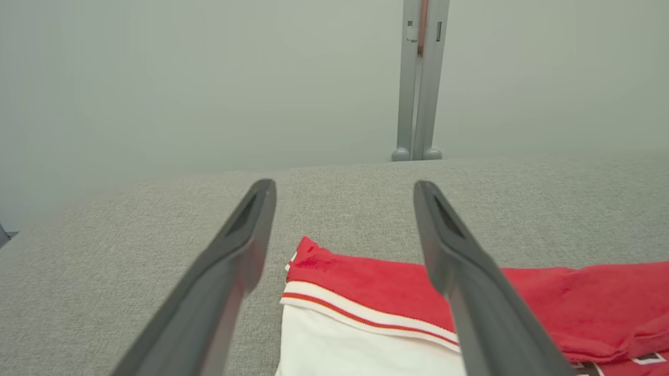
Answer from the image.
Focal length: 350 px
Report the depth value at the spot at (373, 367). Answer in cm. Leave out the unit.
19.9
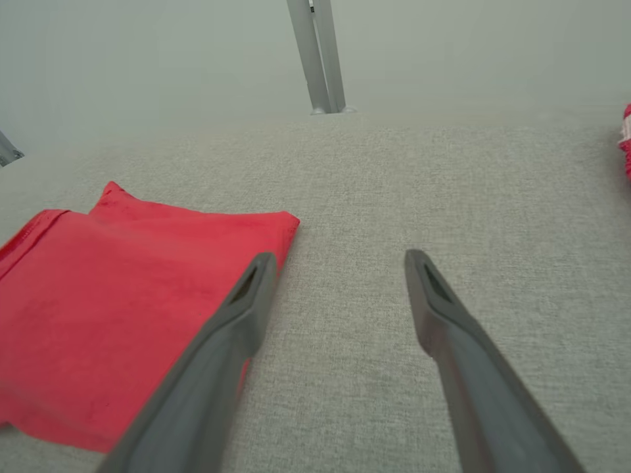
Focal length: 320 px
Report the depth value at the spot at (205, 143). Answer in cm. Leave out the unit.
39.9
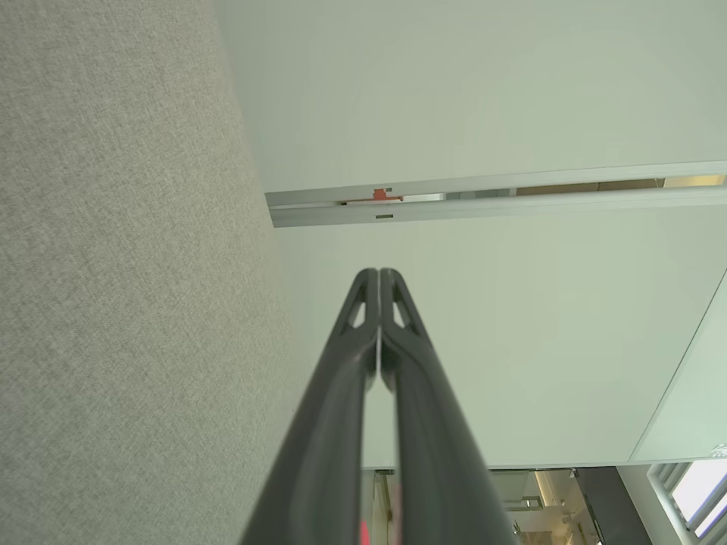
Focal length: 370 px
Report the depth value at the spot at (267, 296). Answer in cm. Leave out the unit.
40.6
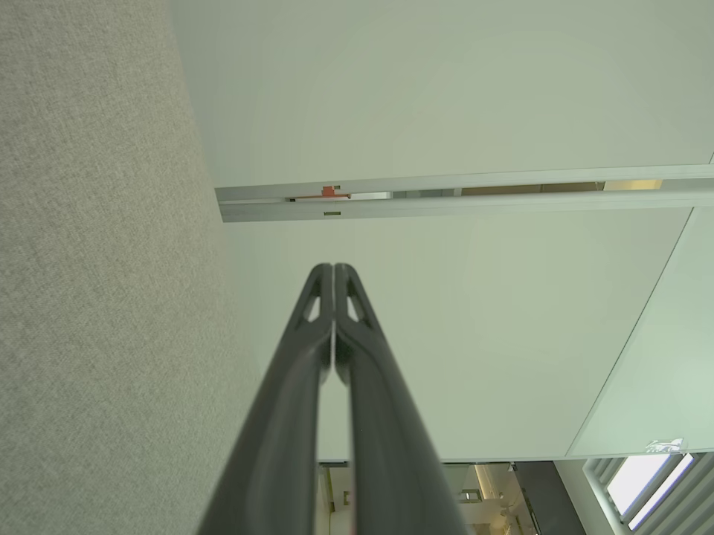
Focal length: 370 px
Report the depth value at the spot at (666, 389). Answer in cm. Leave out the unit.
115.0
